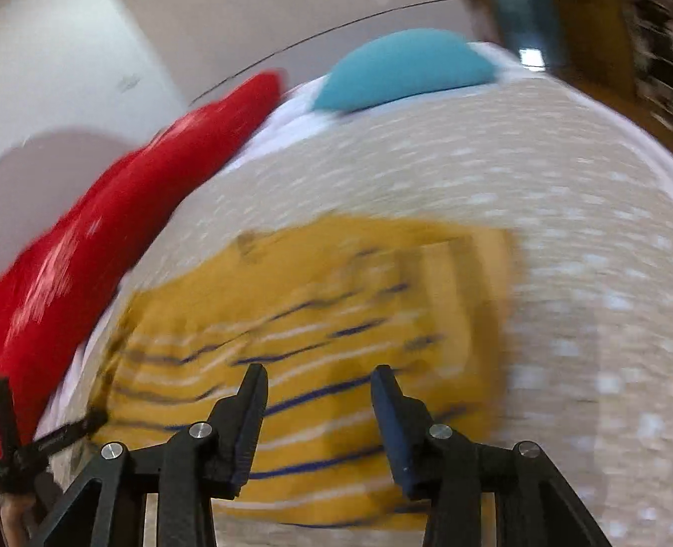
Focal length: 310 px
**Could you estimate how far the spot at (x=253, y=227) is from the camera in cm?**
44.2

**How much is the distance from the spot at (x=237, y=407) to the spot at (x=557, y=247) in cm?**
25.1

**Please tell me the depth of the spot at (x=237, y=407) as seen from the camera. [cm]**
9.1

**Give me the direct distance from the spot at (x=197, y=112) to the spot at (x=535, y=261). [cm]**
101.0

**what depth is the spot at (x=557, y=247) at
[cm]**
20.4

**is the camera less than 46 cm away from the spot at (x=197, y=112)
(yes/no)**
no

**Who is nearer to the camera, the spot at (x=220, y=445) or the spot at (x=535, y=261)?**
spot at (x=220, y=445)

